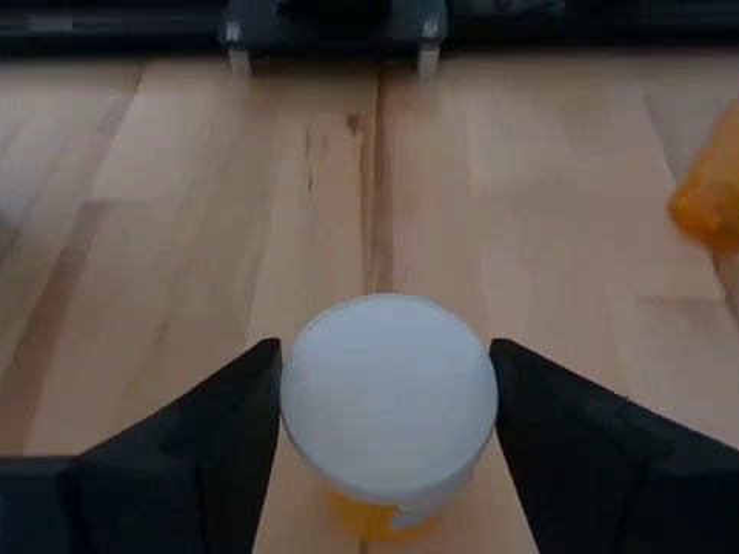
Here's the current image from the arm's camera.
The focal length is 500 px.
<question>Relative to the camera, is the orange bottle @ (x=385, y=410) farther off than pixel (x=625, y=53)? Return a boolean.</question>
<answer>False</answer>
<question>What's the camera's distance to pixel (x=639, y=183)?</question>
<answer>0.234 m</answer>
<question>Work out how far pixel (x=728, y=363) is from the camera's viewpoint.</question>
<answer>0.182 m</answer>
